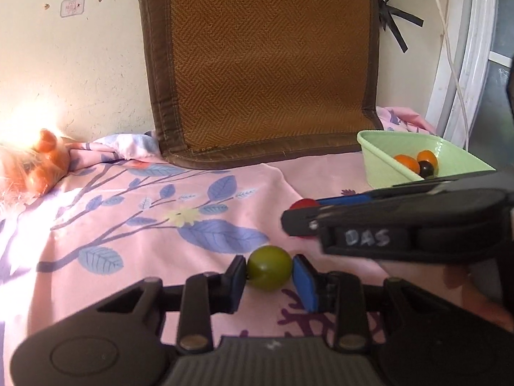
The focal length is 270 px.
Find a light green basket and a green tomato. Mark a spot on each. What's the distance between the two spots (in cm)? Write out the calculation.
Light green basket: pixel (457, 160), depth: about 30.6 cm
Green tomato: pixel (269, 266), depth: about 14.4 cm
Difference in the image plane: about 27.2 cm
Depth difference = 30.6 - 14.4 = 16.2 cm
Total distance = sqrt(difference in the image plane^2 + depth difference^2) = sqrt(27.2^2 + 16.2^2) = 31.7 cm
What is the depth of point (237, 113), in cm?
37.1
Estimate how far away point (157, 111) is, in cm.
32.1
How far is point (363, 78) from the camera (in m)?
0.421
